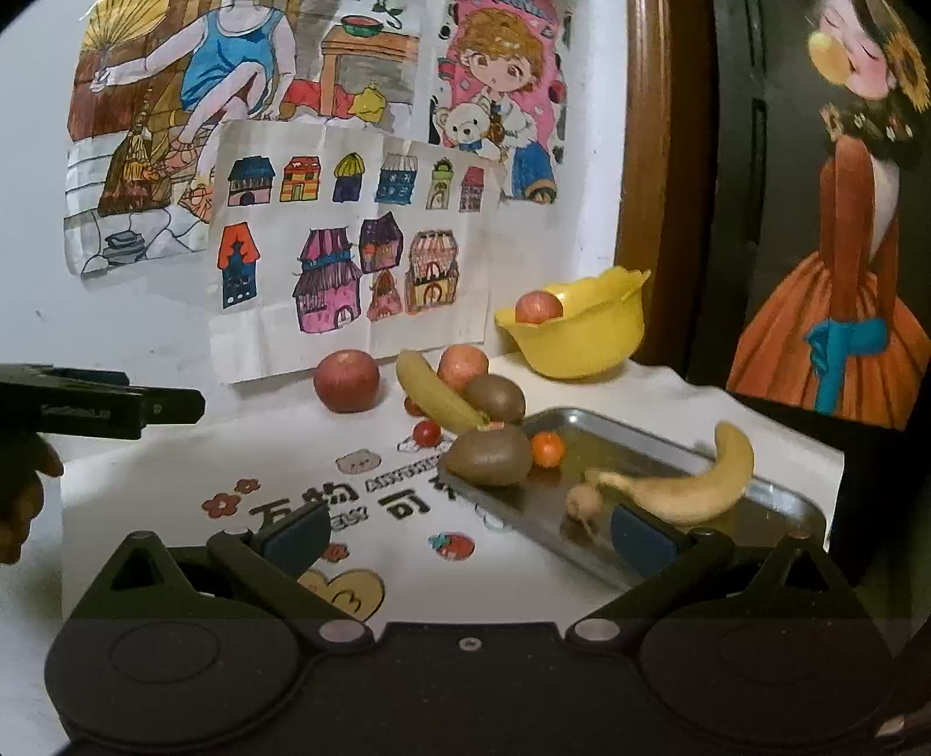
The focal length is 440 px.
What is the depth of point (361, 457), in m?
0.37
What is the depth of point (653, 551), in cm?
9.9
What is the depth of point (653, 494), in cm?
30.2
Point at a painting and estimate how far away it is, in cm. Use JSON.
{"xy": [835, 339], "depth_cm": 69.0}
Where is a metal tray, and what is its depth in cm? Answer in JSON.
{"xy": [531, 502], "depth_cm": 32.8}
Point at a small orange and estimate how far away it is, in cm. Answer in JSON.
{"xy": [547, 447], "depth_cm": 36.4}
